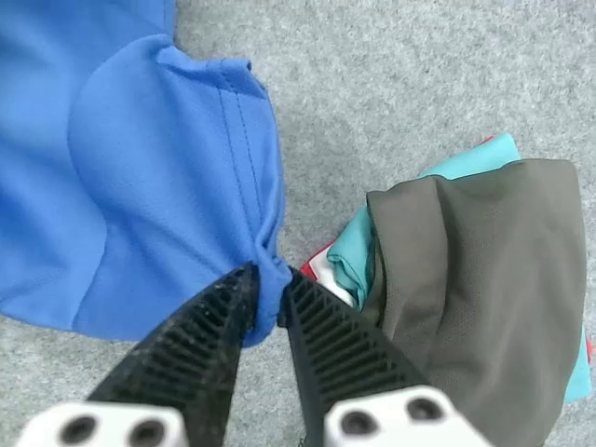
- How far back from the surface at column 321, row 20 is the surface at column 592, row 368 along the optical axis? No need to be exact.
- Depth difference is 4 in.
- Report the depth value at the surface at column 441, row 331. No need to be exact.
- That's 8 in.
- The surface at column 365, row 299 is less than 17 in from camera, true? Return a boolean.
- true
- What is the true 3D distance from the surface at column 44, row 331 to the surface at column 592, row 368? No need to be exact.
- About 15 in.
